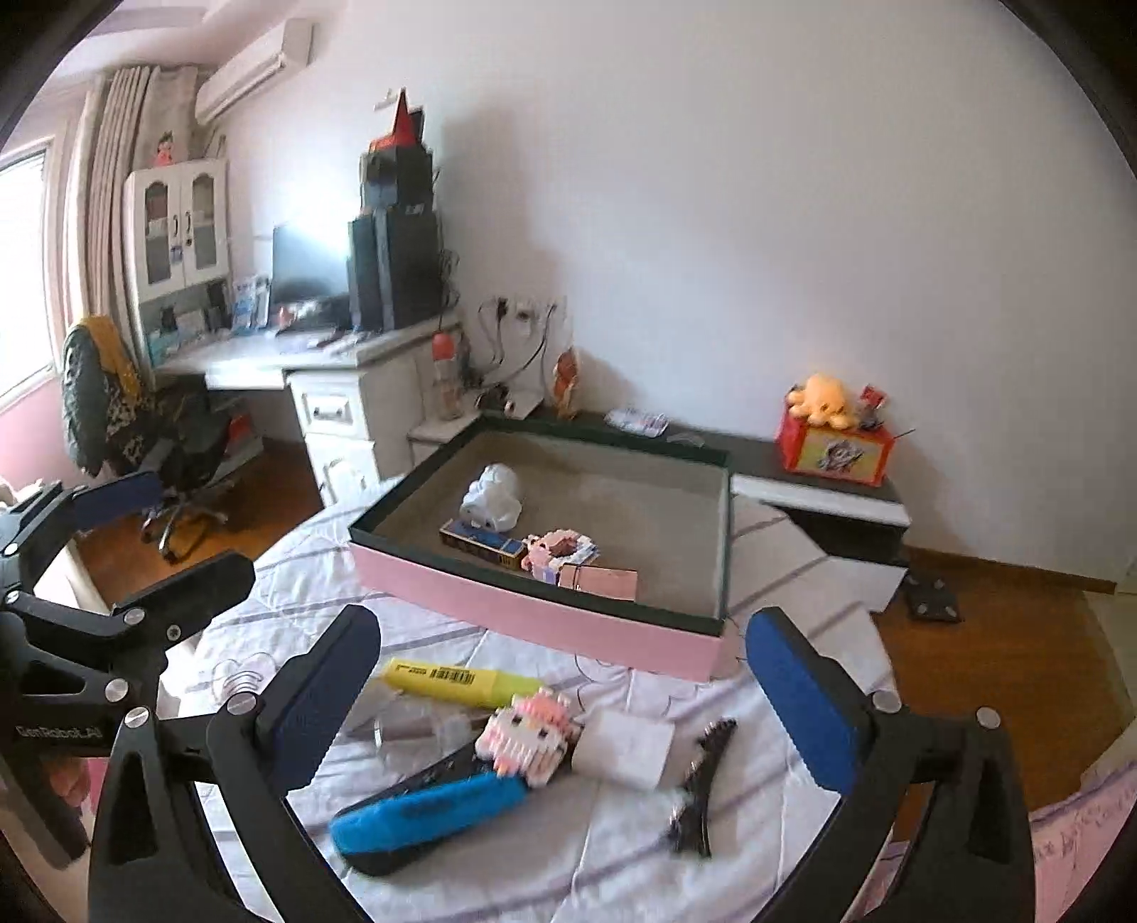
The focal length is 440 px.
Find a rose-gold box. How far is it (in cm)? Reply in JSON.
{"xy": [601, 583], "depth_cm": 27.7}
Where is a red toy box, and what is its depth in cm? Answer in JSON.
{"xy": [836, 444], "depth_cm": 102.7}
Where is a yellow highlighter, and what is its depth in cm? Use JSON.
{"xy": [462, 682], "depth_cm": 24.5}
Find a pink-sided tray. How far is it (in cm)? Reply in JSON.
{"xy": [541, 615], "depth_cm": 27.2}
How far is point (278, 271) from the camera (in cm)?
132.5
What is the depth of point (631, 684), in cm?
26.0
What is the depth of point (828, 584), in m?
0.32
